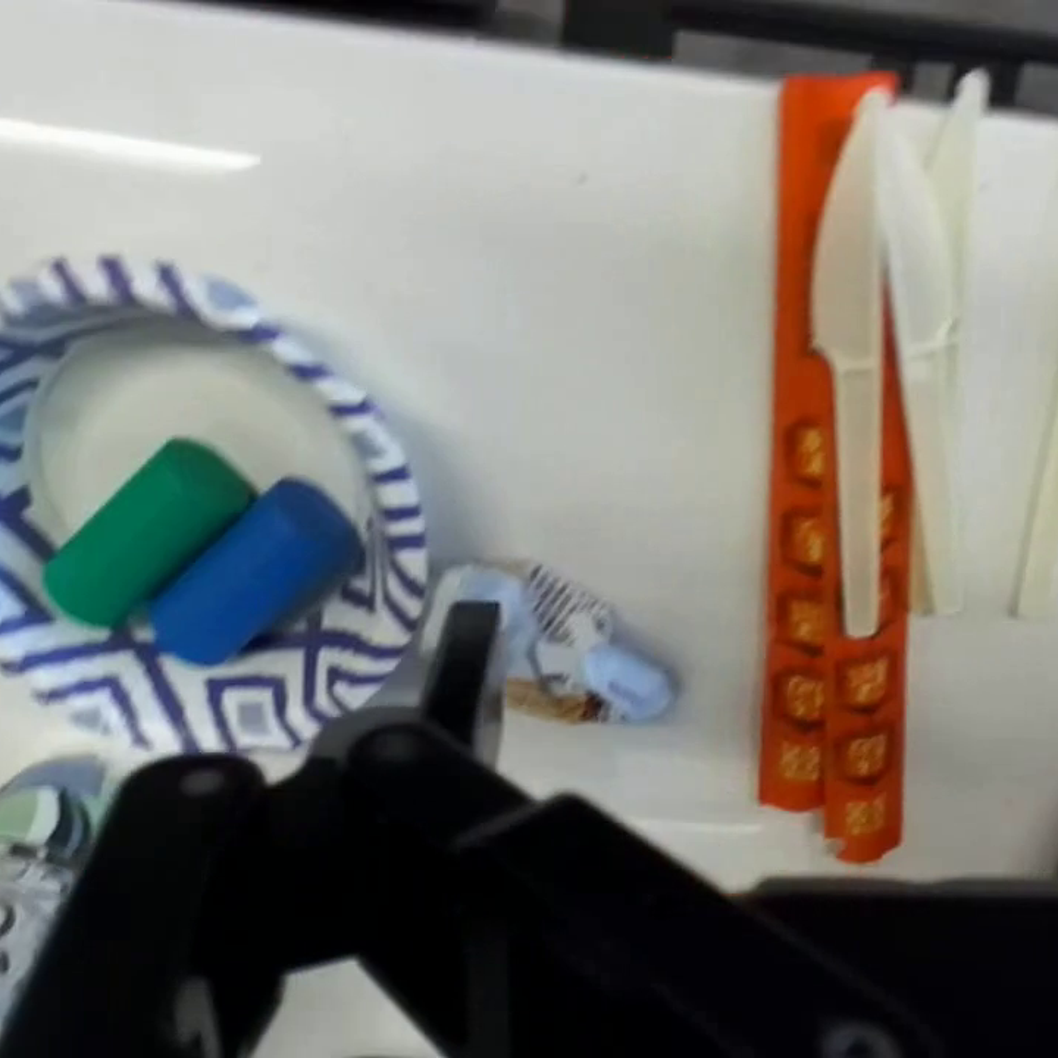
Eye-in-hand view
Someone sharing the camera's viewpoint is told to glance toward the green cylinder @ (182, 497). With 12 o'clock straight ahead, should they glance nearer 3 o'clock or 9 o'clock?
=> 9 o'clock
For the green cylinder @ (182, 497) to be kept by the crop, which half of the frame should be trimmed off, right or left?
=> right
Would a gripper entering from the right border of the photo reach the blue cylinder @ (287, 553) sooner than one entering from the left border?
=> no
